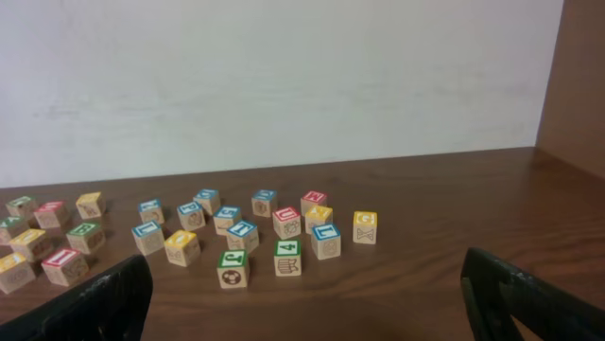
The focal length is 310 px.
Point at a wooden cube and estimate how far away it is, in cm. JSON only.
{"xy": [233, 269], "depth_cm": 33.8}
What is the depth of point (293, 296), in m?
0.334
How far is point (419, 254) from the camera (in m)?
0.384
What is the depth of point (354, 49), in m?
0.559
